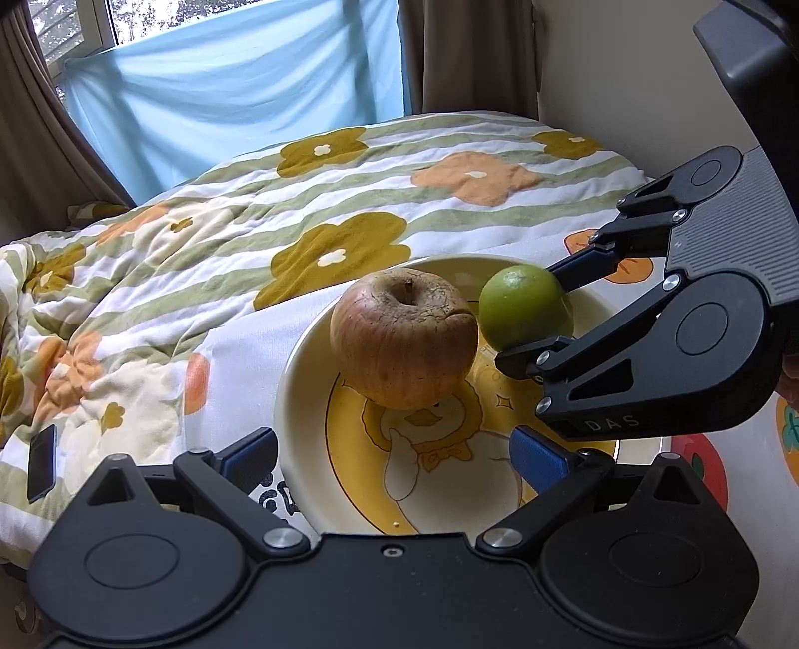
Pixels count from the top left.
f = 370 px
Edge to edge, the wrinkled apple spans 7 cm.
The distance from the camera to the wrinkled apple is 16 cm.
